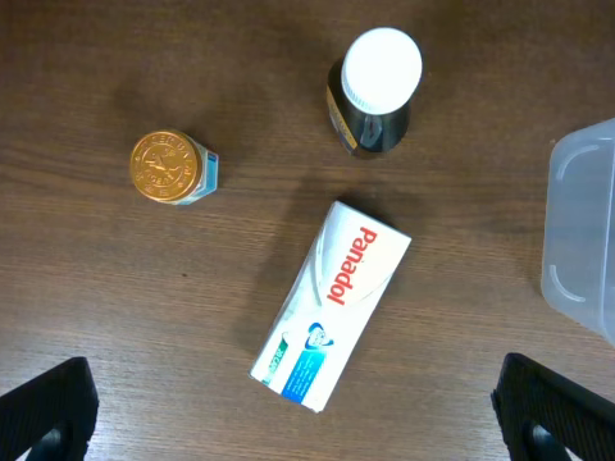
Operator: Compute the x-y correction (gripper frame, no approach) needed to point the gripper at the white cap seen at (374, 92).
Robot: right: 3.0 cm, then up: 4.9 cm
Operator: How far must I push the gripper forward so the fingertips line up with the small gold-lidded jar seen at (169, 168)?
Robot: 14.8 cm
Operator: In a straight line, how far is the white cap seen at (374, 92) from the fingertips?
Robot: 11.7 cm
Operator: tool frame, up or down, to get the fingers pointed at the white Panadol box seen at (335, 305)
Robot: down
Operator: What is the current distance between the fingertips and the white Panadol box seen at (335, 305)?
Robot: 15.3 cm
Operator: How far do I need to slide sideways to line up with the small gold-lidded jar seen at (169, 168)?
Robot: left: 7.1 cm
